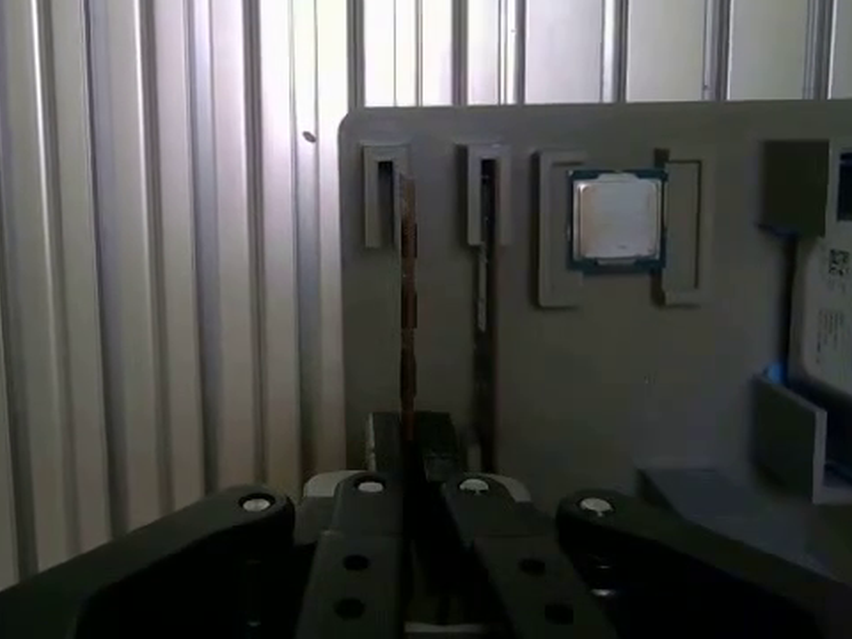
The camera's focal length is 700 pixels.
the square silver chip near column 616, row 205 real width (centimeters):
3
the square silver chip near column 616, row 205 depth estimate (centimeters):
25
